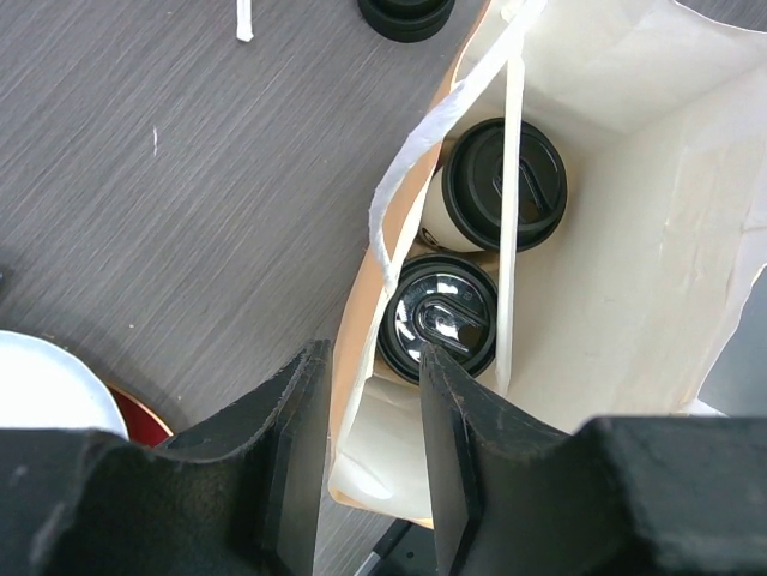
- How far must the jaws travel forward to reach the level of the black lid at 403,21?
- Around 353 millimeters forward.
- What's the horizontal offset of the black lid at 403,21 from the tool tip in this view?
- Maybe 22 millimeters right.
